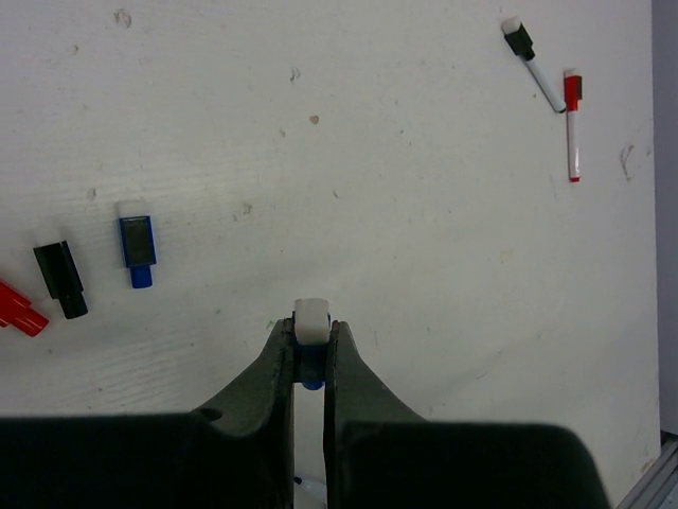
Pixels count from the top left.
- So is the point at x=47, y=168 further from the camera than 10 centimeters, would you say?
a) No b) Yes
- b
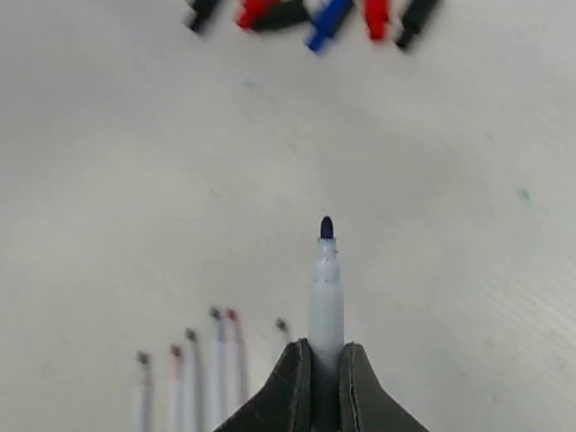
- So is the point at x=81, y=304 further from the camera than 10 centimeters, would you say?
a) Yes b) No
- a
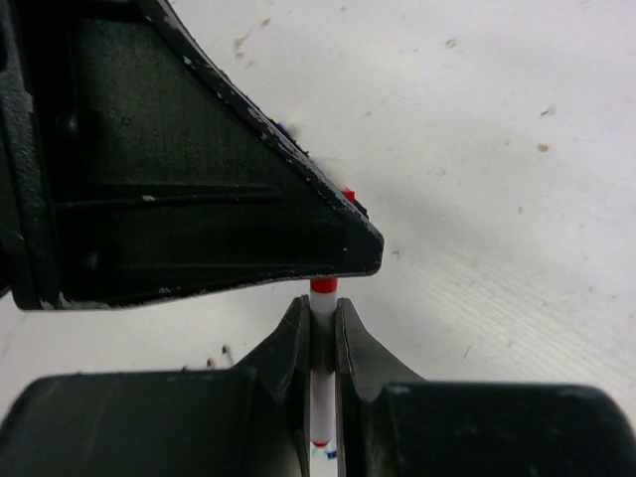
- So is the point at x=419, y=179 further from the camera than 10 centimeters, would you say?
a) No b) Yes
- b
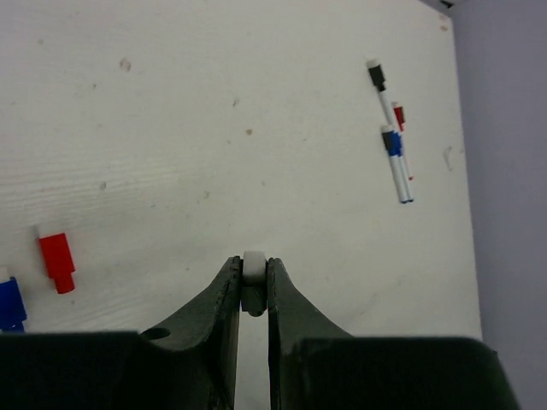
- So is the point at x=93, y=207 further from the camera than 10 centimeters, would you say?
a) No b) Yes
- b
